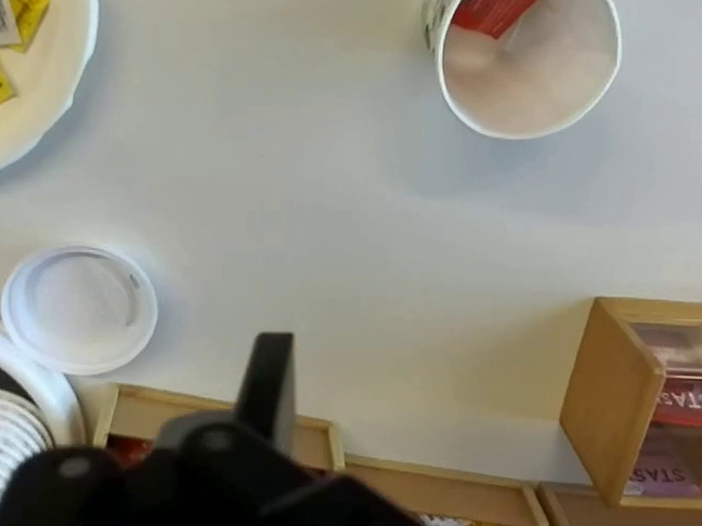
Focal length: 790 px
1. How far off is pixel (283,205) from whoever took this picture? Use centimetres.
50.4
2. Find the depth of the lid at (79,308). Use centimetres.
50.8
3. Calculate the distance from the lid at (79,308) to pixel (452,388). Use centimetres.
26.5
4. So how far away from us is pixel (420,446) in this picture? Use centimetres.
59.8
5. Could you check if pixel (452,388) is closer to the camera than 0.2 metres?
no
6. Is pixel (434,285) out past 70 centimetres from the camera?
no
